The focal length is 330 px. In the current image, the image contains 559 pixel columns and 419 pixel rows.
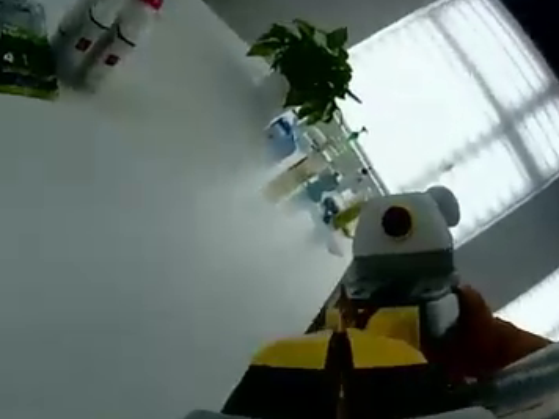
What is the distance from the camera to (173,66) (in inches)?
23.56

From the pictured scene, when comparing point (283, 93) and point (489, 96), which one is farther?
point (489, 96)

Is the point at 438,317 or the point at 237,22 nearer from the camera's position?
the point at 438,317

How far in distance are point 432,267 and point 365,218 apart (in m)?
0.063

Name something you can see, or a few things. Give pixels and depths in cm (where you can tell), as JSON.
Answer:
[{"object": "potted plant", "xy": [313, 65], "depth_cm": 99.0}, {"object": "flat green sachet", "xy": [11, 44]}, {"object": "white table", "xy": [54, 253], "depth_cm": 21.4}]

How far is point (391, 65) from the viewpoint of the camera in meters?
2.271

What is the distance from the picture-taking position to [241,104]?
0.887m

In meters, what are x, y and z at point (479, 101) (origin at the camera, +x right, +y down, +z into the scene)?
(1.507, -0.815, 2.092)

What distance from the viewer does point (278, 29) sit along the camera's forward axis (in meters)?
1.028

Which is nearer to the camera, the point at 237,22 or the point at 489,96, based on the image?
the point at 489,96

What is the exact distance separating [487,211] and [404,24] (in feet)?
5.329

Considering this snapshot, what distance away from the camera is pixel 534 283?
206.6cm

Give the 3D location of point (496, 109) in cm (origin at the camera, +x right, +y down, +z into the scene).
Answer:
(164.7, -75.5, 205.5)

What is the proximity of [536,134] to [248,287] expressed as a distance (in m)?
2.624

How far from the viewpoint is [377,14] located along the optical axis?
2209mm

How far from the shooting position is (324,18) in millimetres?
2320

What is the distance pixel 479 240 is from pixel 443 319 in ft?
8.109

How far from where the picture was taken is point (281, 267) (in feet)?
1.870
